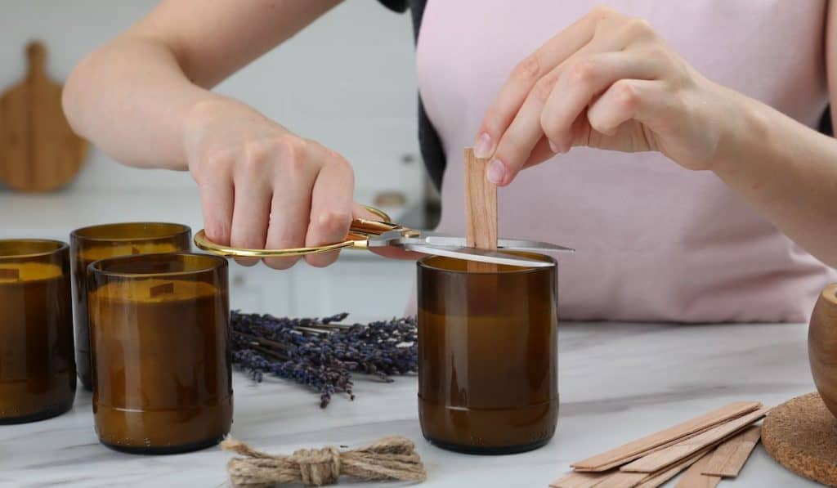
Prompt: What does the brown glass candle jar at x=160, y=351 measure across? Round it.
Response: ~7 cm

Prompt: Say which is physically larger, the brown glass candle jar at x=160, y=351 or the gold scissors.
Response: the gold scissors

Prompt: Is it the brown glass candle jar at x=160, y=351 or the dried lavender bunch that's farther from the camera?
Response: the dried lavender bunch

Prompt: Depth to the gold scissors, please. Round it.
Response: ~87 cm

